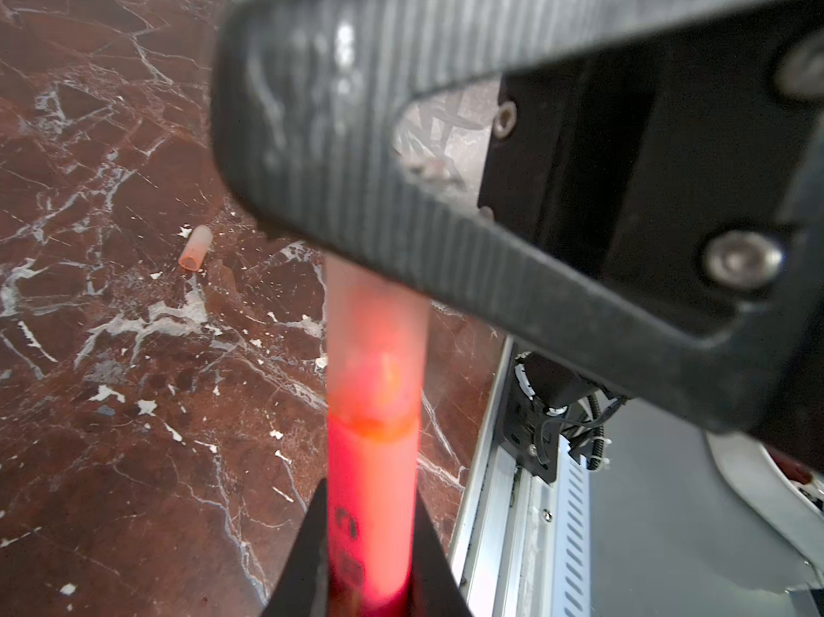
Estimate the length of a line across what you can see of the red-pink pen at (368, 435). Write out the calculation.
Actual size ≈ 1.6 cm
Edges: (328, 436), (420, 435)
Size in the image = √((420 - 328)² + (436 - 435)²) = 92 px
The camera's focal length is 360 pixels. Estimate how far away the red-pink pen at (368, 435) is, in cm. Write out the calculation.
Distance = focal length · actual size / size in the image = 360 · 1.6 / 92 = 6.3 cm
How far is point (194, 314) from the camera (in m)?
0.270
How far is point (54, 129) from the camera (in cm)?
30.0
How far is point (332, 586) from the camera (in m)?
0.069
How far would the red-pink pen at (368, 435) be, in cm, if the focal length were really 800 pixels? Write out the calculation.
Distance = focal length · actual size / size in the image = 800 · 1.6 / 92 = 13.9 cm
